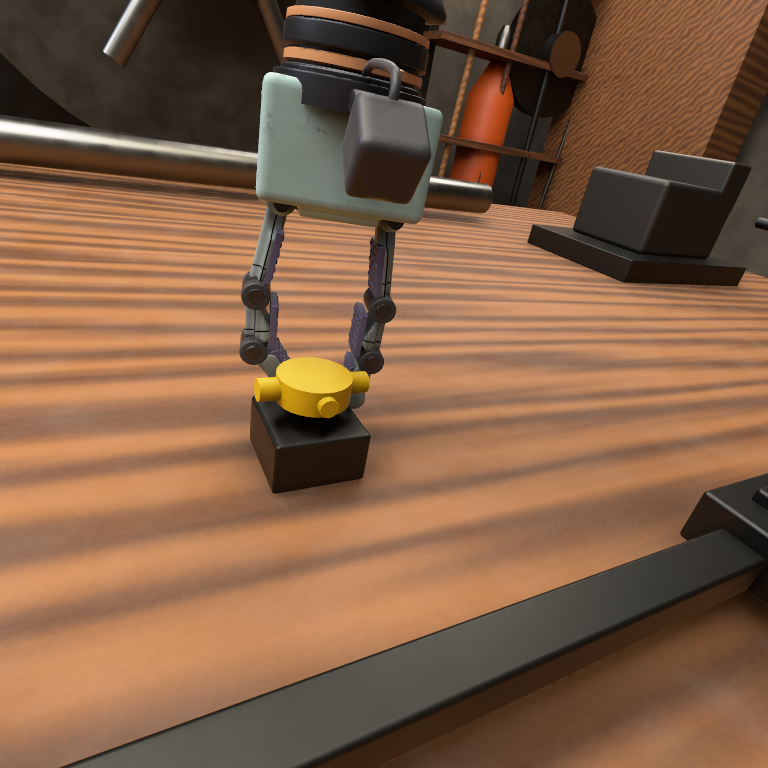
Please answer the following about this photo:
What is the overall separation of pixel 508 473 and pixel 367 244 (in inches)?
22.48

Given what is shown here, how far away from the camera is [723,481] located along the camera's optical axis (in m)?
0.34

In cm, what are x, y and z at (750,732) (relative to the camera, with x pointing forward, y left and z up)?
(18.8, -13.8, -13.1)

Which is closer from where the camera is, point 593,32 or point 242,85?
point 242,85

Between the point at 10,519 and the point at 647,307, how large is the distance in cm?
78.9

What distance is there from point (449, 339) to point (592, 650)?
34.5 centimetres

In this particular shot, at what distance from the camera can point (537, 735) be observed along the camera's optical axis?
174 mm

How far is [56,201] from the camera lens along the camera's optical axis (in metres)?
0.70

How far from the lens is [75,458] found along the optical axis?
0.26 meters

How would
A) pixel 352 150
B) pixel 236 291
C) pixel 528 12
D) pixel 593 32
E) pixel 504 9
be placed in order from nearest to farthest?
pixel 352 150 → pixel 236 291 → pixel 528 12 → pixel 593 32 → pixel 504 9

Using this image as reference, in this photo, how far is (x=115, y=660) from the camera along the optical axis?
0.562 feet

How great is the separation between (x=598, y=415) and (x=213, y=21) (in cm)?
117.9

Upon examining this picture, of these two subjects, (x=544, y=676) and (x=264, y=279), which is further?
(x=264, y=279)

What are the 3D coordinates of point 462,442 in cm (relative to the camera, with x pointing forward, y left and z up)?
(33.1, -5.2, -3.9)

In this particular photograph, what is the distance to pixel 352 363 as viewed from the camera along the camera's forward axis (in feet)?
0.96

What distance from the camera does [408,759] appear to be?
0.16 meters

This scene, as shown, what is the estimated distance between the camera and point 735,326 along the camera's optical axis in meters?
0.74

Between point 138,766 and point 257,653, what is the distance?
0.217 ft

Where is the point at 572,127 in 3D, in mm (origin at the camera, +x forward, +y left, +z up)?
(3385, -1276, 1736)

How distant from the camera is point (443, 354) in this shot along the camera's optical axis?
45.6 centimetres

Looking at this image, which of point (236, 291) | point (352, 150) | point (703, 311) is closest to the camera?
point (352, 150)

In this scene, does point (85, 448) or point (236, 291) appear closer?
point (85, 448)

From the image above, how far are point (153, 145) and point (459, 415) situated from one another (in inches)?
30.94
